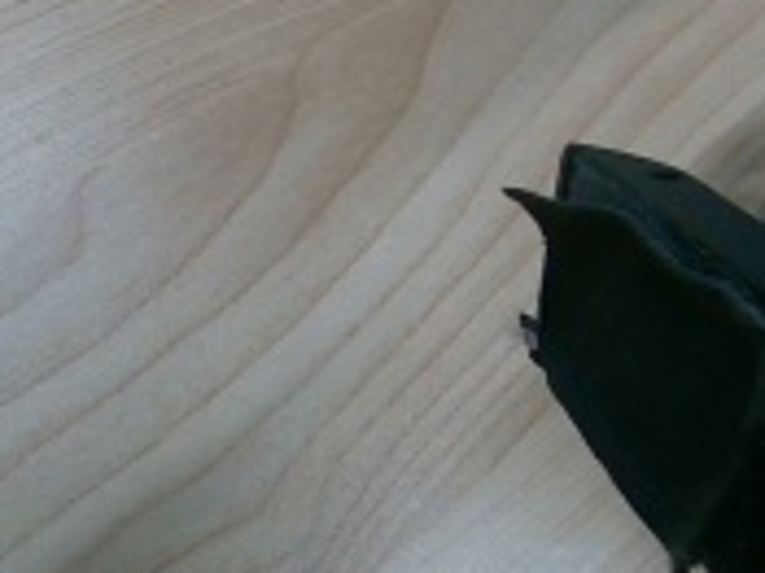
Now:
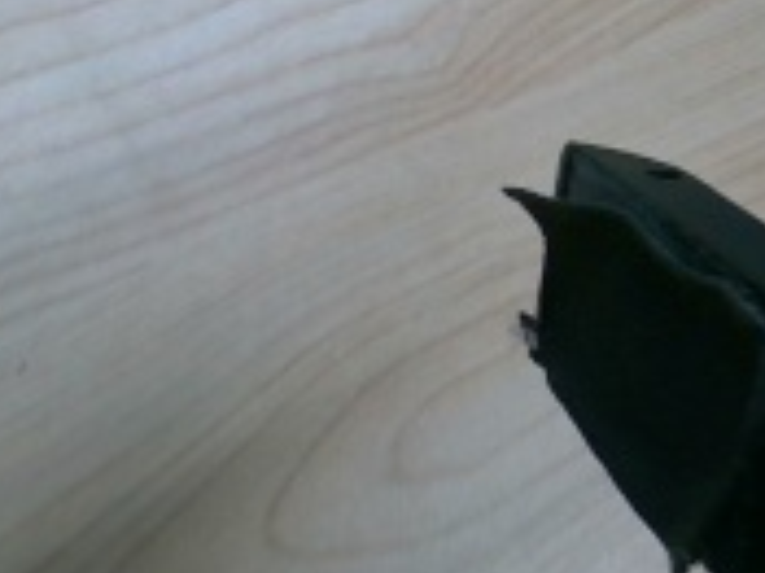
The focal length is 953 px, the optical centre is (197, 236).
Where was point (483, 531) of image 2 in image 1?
out of view
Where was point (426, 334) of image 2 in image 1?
out of view
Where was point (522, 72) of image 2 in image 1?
[391, 523]
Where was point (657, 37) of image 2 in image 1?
[530, 439]
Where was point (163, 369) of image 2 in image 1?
out of view
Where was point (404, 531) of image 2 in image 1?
out of view
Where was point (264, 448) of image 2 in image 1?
out of view
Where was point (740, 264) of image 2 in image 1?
on the gripper
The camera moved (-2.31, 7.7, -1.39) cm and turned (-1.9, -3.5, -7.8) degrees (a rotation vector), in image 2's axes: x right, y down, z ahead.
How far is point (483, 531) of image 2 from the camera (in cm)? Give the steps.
Same point in image 1: out of view, so can't triangulate
Depth ≈ 13.8 cm
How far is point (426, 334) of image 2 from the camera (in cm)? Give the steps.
Same point in image 1: out of view, so can't triangulate
Depth ≈ 14.9 cm
